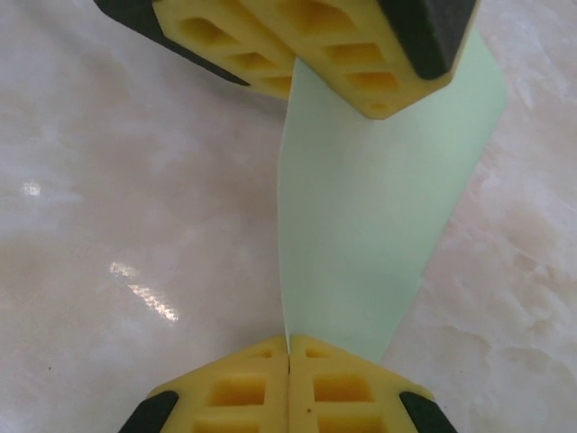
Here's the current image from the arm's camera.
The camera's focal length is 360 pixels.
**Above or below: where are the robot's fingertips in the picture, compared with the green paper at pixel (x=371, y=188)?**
below

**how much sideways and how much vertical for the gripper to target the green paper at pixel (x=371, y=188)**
right by 2.7 cm, up by 3.1 cm

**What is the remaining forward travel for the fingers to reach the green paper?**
4.0 cm

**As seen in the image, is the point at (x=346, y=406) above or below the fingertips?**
below

